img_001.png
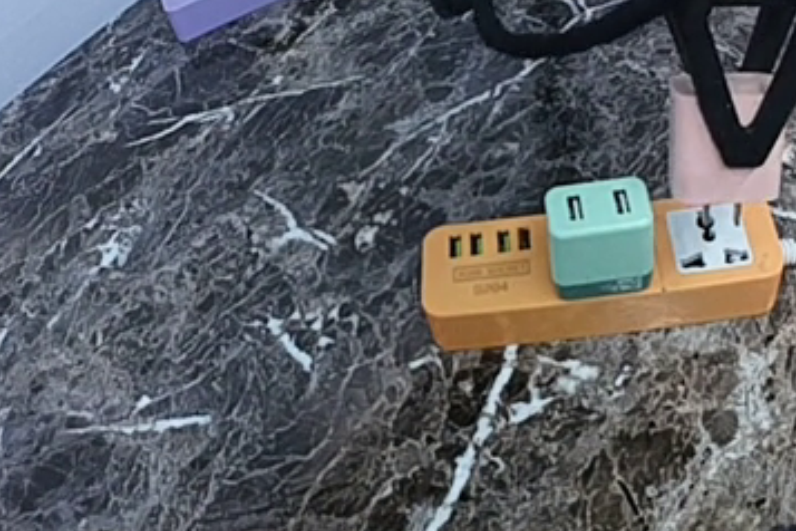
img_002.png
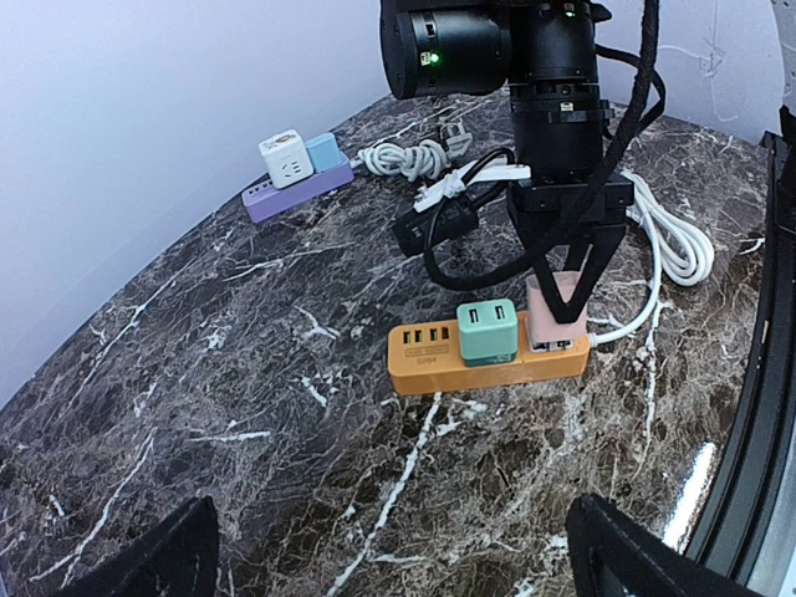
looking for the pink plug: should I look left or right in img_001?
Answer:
right
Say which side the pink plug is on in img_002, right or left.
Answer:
right
